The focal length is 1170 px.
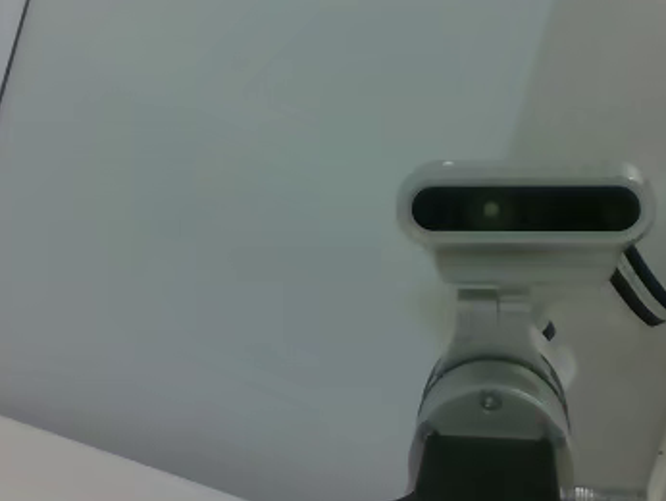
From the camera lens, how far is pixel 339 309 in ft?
2.925

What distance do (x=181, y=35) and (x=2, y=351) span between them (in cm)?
28.0

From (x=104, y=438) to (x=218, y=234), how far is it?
0.587 ft

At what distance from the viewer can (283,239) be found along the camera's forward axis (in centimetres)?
89.0

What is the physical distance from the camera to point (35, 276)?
2.957 feet

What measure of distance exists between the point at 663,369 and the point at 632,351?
2.14 inches

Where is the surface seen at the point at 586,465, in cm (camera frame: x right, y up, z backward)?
(39.2, -33.2, -185.5)

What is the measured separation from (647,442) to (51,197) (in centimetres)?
123.7

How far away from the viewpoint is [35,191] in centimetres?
89.8

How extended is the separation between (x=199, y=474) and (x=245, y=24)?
0.345 meters

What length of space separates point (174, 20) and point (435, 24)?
0.199 metres

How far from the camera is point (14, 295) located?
0.903m

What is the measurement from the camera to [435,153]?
0.884 meters

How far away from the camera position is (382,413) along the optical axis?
2.936ft

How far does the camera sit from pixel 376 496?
0.898 meters

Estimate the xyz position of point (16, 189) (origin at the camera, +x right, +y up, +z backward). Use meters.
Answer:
(-0.244, 0.047, -0.899)

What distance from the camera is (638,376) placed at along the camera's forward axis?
1850 mm

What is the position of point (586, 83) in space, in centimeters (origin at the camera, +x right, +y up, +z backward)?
(39.5, 26.1, -183.4)
